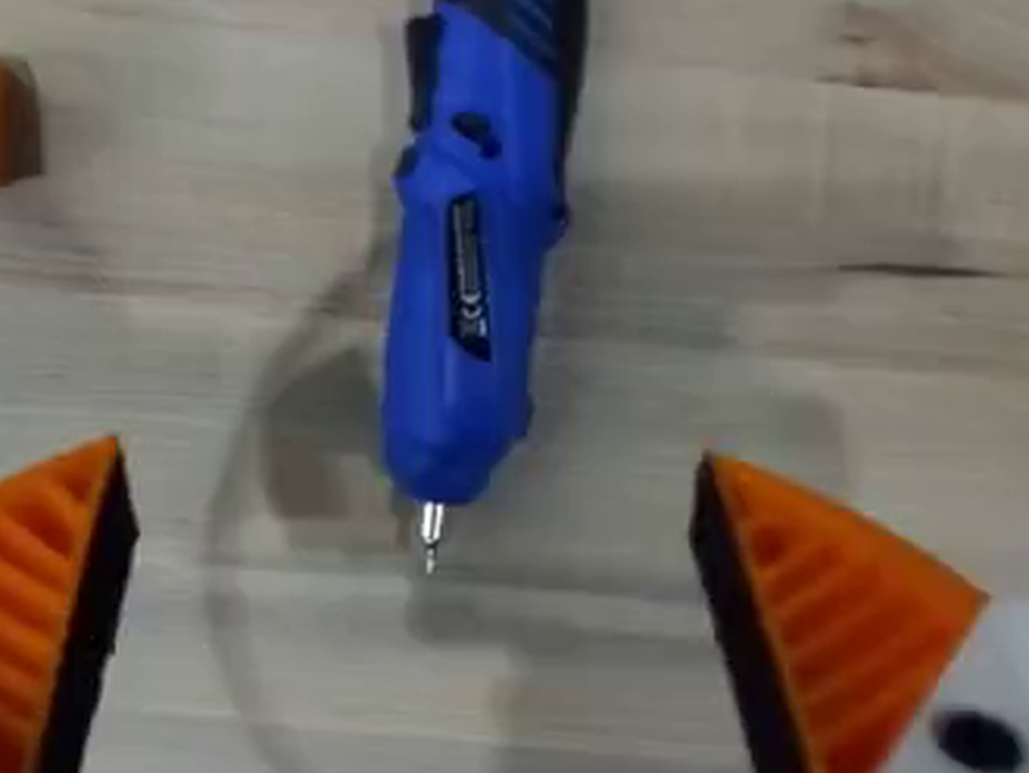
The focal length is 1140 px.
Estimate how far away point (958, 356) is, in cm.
38.7
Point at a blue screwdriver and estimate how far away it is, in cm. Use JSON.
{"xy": [497, 42], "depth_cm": 33.8}
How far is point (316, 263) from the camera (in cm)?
38.3
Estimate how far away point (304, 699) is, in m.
0.402
